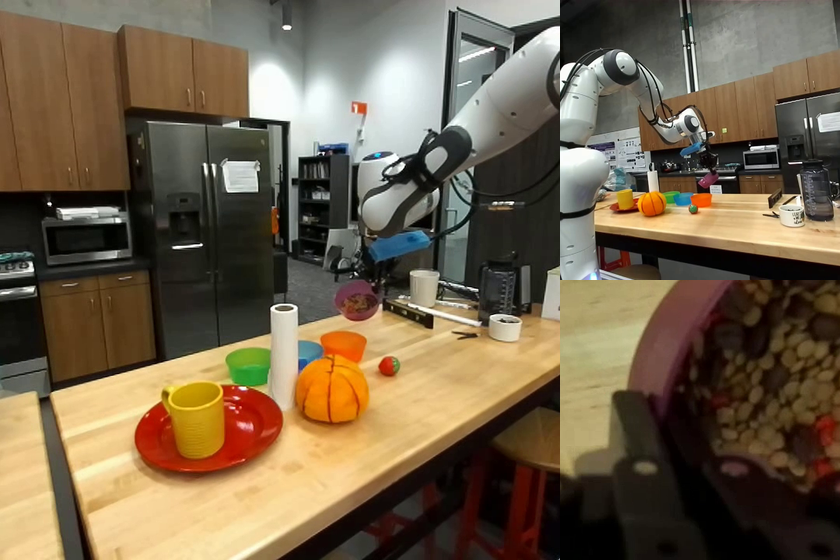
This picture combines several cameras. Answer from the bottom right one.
- Which sits further from the lens, the point at [807, 497] or the point at [560, 301]?
= point at [560, 301]
- Is the point at [839, 441] nearer to the point the photo was taken from than the point at [654, 543]? Return a boolean.
= False
- The point at [833, 395] to the point at [807, 497], how far (millimeters)? Just the number.
= 94
